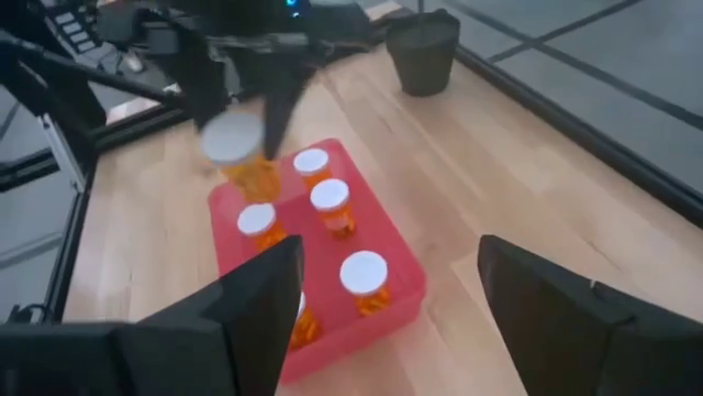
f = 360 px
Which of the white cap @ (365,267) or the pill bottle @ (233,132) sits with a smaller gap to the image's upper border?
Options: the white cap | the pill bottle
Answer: the pill bottle
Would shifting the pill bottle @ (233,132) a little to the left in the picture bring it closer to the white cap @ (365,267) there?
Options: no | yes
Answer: no
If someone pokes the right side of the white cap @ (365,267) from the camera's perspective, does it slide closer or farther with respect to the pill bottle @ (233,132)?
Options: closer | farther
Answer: closer
